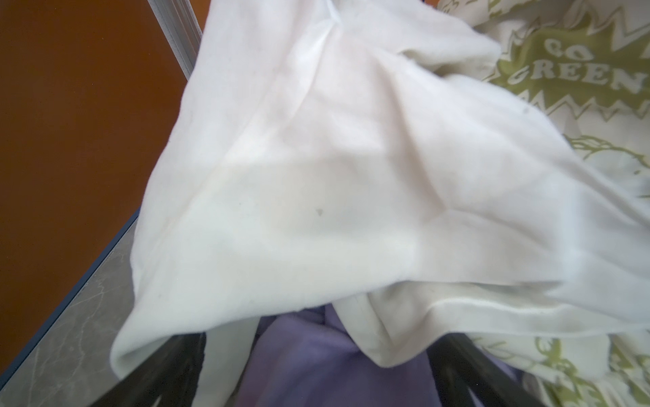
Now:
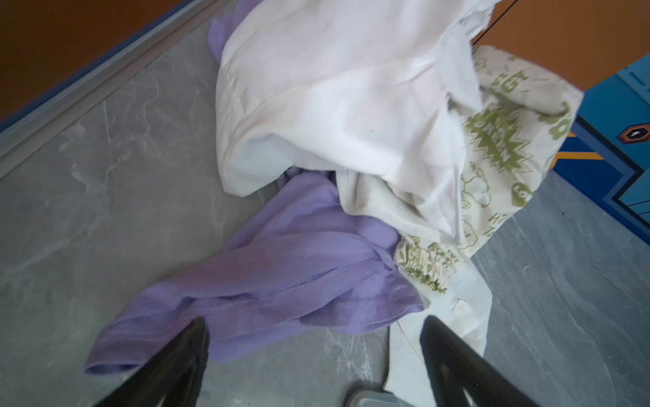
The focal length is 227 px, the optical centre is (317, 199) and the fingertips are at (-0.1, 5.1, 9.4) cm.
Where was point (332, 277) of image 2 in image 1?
out of view
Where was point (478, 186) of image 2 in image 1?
[611, 166]
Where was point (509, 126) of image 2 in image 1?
[585, 32]
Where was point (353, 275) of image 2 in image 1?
out of view
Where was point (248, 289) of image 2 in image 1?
out of view
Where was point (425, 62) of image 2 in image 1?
[319, 42]
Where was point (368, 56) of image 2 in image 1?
[245, 104]
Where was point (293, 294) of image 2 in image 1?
out of view
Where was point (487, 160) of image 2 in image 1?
[587, 115]
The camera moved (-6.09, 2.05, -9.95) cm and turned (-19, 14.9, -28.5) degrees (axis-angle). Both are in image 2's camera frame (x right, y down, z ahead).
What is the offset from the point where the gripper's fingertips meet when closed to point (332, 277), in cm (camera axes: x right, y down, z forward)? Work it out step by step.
Same point in image 1: out of view, so can't triangulate
Estimated depth ~ 20.0 cm
Right of the camera ~ 1.3 cm
Down from the camera ~ 6.4 cm
Offset = (right, down, depth) - fingertips = (1.3, 6.4, 20.0) - (-0.1, 5.1, 9.4) = (1.4, 1.3, 10.6) cm
Between the fingers? no
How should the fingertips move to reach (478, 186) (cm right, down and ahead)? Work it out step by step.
Same point in image 1: (611, 166)
Lens distortion: small
With the camera's turn undone = (611, 166) rotated by (19, -14.9, 28.5) degrees = (494, 209)
Disparity in y = 209 - 186 = 23 px
Pixels from centre = 209 - 199 = 10 px
Depth = (focal length * move down - pixels from centre * move ahead) / disparity = (227 * 2.05 - 10 * (-9.95)) / 23 = (465.35 - (-99.5)) / 23 = 564.85 / 23 = 24.6 cm
Right of the camera = (x - centre x) * depth / focal length = (478 - 317) * 24.6 / 227 = 17.4 cm
Down from the camera = (y - centre y) * depth / focal length = (186 - 199) * 24.6 / 227 = -1.4 cm
Offset = (right, down, depth) - fingertips = (17.4, -1.4, 24.6) - (-0.1, 5.1, 9.4) = (17.5, -6.5, 15.2) cm
Between the fingers? no
